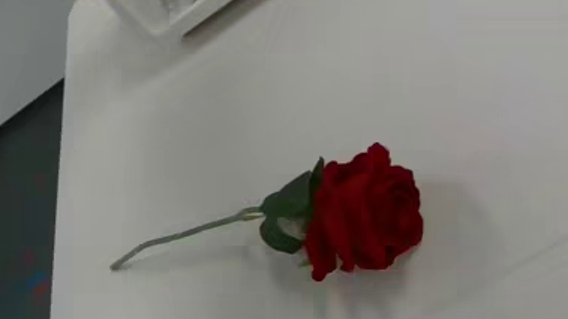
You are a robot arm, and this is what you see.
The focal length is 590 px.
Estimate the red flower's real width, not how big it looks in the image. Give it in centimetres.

7.3 cm.

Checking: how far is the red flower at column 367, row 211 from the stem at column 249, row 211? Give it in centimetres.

14.2 cm.

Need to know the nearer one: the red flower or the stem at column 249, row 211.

The red flower.

